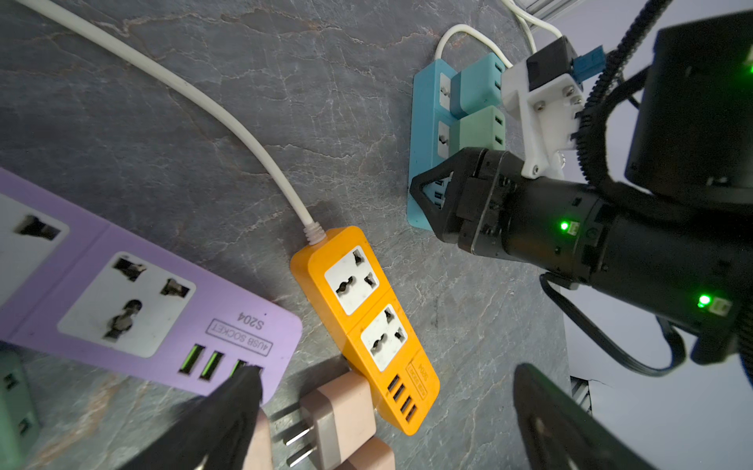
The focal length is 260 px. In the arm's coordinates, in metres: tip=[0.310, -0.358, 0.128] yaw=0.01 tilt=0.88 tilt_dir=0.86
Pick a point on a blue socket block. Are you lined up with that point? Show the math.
Blue socket block: pixel (477, 84)
Where the gripper would land if lowered straight down: (292, 341)
Gap right in the image ≈ 0.149 m
Gap up in the image ≈ 0.201 m
Image right, in the arm's axes = (cos(yaw), sin(yaw)) = (cos(0.01), sin(0.01)) = (1.000, 0.010)
Image up, in the arm's axes = (-sin(yaw), cos(yaw)) = (-0.010, 1.000)
Move = gap right × image right + gap up × image up = 0.149 × (1.000, 0.010) + 0.201 × (-0.010, 1.000) = (0.147, 0.202) m
Goal = tip + move = (0.310, -0.358) + (0.147, 0.202) = (0.457, -0.156) m
Length of the move = √(0.147² + 0.202²) = 0.250 m
Lined up (within 0.02 m)? 0.250 ≥ 0.02, so no
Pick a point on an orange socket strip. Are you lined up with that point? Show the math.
Orange socket strip: pixel (335, 268)
Where the gripper would land if lowered straight down: (292, 341)
Gap right in the image ≈ 0.026 m
Gap up in the image ≈ 0.041 m
Image right, in the arm's axes = (cos(yaw), sin(yaw)) = (cos(0.01), sin(0.01)) = (1.000, 0.010)
Image up, in the arm's axes = (-sin(yaw), cos(yaw)) = (-0.010, 1.000)
Move = gap right × image right + gap up × image up = 0.026 × (1.000, 0.010) + 0.041 × (-0.010, 1.000) = (0.026, 0.041) m
Goal = tip + move = (0.310, -0.358) + (0.026, 0.041) = (0.336, -0.317) m
Length of the move = √(0.026² + 0.041²) = 0.049 m
Lined up (within 0.02 m)? 0.049 ≥ 0.02, so no
